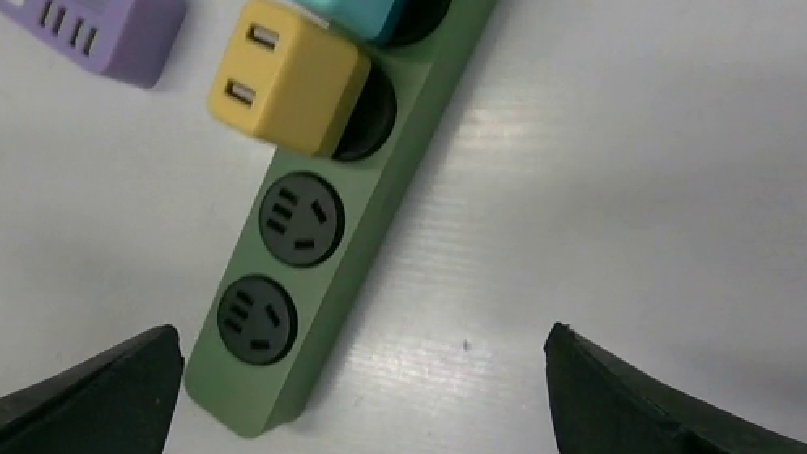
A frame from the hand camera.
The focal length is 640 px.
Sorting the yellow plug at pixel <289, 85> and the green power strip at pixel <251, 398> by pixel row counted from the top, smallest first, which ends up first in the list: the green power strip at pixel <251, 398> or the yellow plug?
the yellow plug
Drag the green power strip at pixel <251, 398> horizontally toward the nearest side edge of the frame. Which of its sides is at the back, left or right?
right
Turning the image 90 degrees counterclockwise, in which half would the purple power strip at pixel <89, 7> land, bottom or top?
bottom
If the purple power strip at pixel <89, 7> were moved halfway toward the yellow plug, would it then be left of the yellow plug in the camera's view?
yes
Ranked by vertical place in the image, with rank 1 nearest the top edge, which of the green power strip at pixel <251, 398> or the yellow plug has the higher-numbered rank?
the green power strip
